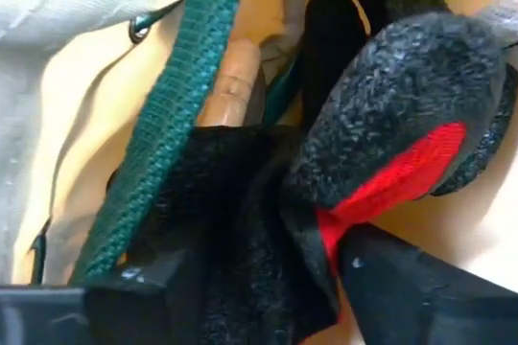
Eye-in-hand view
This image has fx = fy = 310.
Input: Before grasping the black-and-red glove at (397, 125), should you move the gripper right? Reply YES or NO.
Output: YES
